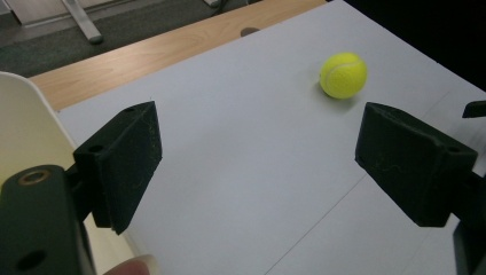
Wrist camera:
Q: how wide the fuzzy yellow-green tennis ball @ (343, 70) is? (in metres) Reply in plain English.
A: From the image, the width of the fuzzy yellow-green tennis ball @ (343, 70) is estimated at 0.062 metres.
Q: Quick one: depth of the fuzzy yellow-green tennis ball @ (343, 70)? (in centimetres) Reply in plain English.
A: Along the camera's viewing axis, the fuzzy yellow-green tennis ball @ (343, 70) is 34.4 centimetres out.
